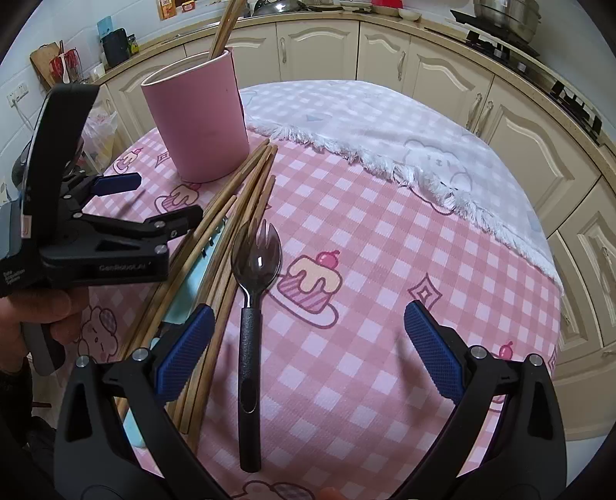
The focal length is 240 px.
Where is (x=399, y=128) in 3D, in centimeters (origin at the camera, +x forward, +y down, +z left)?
(24.3, -12.6, -10.4)

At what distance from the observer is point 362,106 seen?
0.273m

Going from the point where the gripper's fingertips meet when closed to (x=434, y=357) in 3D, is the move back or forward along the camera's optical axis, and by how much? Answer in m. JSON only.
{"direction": "back", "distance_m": 0.050}

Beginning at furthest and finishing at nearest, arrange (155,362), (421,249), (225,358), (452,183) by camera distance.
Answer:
1. (452,183)
2. (421,249)
3. (225,358)
4. (155,362)

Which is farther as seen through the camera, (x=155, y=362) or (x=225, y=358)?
(x=225, y=358)

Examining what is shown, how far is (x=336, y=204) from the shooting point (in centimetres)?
18.6

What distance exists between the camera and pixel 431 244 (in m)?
0.164

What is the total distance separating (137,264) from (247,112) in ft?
0.812

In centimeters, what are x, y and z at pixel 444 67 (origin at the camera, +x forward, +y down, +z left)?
(55.4, -57.7, -45.6)

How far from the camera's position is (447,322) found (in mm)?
131

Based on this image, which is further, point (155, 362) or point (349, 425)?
point (349, 425)

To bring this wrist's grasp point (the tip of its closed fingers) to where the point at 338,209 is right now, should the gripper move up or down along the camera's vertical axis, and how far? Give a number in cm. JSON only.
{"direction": "up", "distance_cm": 5.8}

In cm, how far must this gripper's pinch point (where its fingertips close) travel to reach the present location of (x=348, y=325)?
2.8

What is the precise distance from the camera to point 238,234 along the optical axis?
0.167m

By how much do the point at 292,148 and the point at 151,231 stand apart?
0.158m

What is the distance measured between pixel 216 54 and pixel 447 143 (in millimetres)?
260

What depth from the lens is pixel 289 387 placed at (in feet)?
0.380

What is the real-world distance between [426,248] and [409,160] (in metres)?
0.093

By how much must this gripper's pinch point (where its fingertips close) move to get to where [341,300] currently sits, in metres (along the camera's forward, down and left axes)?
(0.015, 0.003, -0.018)

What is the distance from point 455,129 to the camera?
25.0cm

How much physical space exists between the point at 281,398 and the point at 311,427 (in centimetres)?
2.5

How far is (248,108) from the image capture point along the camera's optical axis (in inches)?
11.07

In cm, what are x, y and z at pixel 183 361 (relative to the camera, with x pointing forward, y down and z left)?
(7.5, 4.9, 5.0)

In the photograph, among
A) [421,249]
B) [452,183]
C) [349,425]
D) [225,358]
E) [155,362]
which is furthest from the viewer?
[452,183]

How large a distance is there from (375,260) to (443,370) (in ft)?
0.314

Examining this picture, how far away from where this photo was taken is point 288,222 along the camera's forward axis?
0.584 ft
